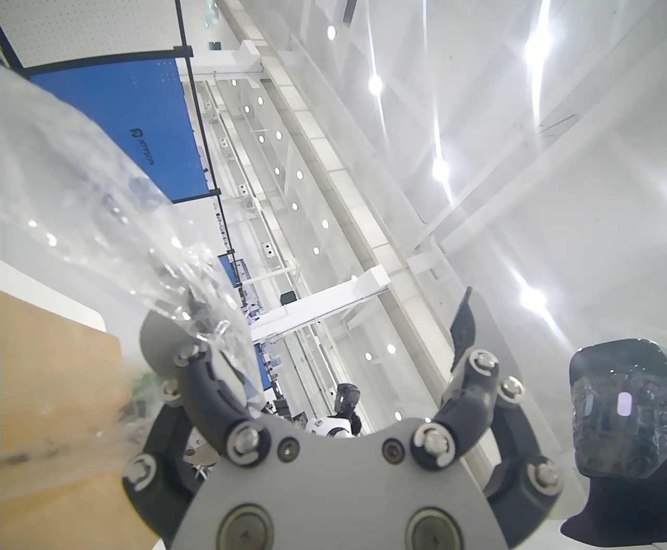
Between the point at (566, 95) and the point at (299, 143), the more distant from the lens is the point at (299, 143).
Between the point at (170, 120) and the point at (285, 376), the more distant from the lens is the point at (285, 376).
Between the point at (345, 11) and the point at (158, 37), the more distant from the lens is the point at (345, 11).
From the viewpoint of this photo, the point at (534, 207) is four hundred twenty-six centimetres away.
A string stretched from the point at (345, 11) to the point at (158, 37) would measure seven hundred eleven centimetres.
